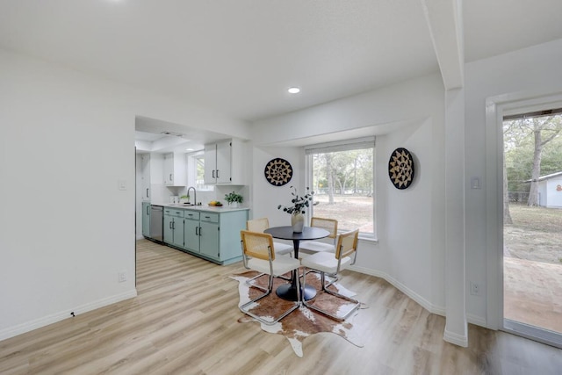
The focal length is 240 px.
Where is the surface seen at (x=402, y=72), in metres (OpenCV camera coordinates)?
(1.30, -1.23, 2.57)

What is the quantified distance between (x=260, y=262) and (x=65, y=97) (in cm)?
265

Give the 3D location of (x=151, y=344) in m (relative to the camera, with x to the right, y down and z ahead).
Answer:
(-1.08, 1.31, 2.01)

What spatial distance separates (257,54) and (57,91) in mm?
2063

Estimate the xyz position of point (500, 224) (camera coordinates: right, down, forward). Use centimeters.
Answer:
(200, 33, 218)

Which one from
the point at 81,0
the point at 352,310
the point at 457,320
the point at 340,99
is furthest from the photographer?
the point at 340,99

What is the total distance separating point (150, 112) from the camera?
311cm

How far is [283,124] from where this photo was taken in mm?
4031

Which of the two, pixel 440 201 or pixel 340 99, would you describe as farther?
pixel 340 99

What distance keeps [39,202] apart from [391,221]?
13.2ft

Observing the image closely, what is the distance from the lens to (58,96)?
2434 mm

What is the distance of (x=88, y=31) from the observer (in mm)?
1922

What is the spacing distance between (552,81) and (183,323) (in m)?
3.86

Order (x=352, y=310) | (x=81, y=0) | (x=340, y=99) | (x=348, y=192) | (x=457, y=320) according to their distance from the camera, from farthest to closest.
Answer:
(x=348, y=192)
(x=340, y=99)
(x=352, y=310)
(x=457, y=320)
(x=81, y=0)

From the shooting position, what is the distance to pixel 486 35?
1.93 meters

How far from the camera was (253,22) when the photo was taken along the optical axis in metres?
1.82

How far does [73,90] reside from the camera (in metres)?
2.52

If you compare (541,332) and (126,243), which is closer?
(541,332)

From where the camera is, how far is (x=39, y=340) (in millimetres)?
2080

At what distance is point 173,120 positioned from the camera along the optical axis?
3.34 meters

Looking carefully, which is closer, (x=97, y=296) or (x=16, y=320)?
(x=16, y=320)

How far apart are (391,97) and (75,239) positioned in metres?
3.84

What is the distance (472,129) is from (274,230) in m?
2.32
